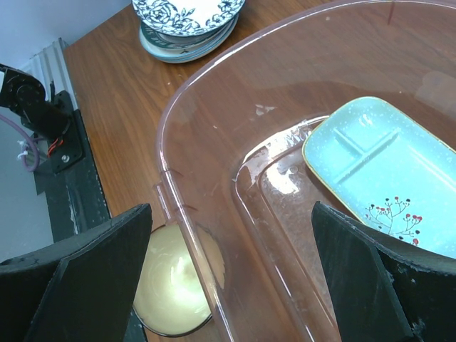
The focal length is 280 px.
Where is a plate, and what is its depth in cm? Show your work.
Position in the image: (179, 18)
Edges: (140, 18), (232, 18)
Size in the image = 232 - 140 = 92 px
Actual size: about 16.8 cm
Distance from the camera = focal length * actual size / size in the image = 280 * 16.8 / 92 = 51.1 cm
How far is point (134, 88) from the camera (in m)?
0.564
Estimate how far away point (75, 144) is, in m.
0.538
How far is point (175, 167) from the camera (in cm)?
28.6
